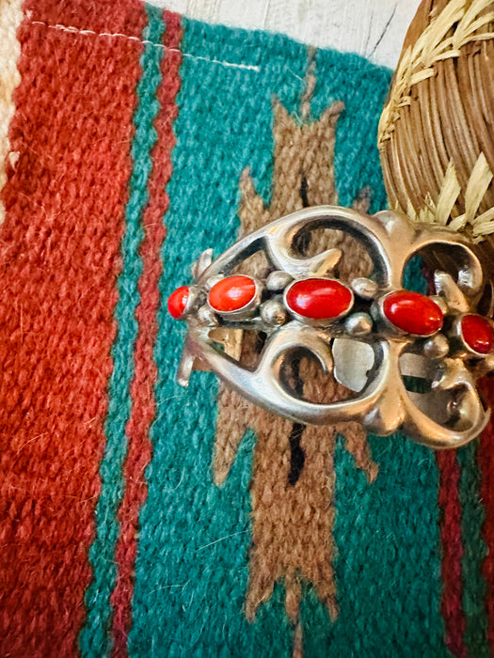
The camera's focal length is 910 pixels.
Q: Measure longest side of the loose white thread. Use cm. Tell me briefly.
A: Looks like 5.0 cm.
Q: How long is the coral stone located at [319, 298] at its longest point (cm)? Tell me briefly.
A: Estimated 1.1 cm.
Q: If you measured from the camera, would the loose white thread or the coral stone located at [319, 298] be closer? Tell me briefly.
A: The coral stone is closest.
